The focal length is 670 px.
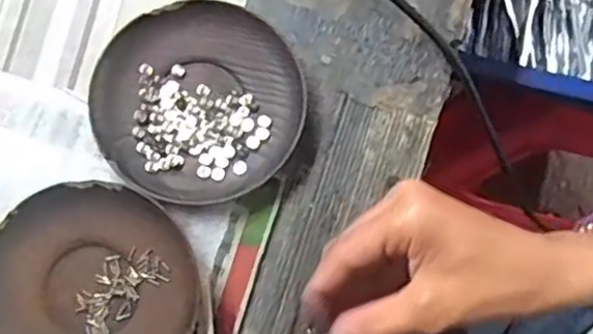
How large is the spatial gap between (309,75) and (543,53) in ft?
0.750

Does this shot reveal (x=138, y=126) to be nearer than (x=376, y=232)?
No

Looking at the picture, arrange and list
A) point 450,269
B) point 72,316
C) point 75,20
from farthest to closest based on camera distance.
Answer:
point 75,20 → point 72,316 → point 450,269

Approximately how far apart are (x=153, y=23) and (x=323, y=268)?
0.564 ft

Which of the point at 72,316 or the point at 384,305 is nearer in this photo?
the point at 384,305

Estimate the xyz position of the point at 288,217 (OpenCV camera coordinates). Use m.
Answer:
(-0.005, 0.029, 0.381)

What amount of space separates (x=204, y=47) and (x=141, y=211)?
10.1 cm

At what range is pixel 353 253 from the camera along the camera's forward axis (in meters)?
0.314

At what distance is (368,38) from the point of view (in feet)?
1.315

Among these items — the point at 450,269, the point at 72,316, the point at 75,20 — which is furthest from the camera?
the point at 75,20

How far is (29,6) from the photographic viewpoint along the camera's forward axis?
394 mm

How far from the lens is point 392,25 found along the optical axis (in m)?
0.402

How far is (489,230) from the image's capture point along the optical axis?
31.4 cm

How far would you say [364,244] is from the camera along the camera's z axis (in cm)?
31.2

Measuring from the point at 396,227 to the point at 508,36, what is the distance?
0.905 feet

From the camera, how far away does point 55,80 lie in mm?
387

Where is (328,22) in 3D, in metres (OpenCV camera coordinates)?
(0.018, -0.086, 0.403)

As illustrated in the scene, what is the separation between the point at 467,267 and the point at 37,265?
8.82 inches

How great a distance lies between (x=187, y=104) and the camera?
0.381 m

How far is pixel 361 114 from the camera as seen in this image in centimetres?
39.3

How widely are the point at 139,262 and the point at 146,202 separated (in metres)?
0.033

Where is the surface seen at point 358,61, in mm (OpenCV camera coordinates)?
(36, -61, 399)

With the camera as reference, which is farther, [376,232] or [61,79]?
[61,79]
